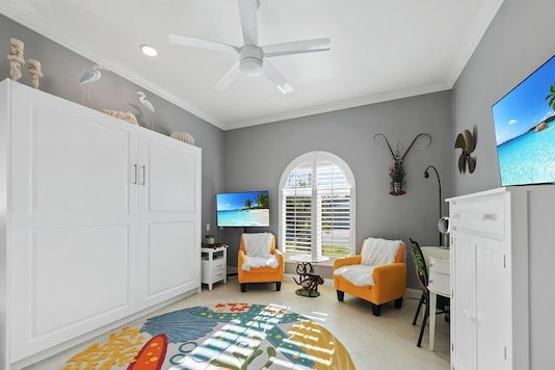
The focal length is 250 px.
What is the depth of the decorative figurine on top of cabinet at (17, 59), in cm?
189.5
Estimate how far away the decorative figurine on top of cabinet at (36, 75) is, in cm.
201.2
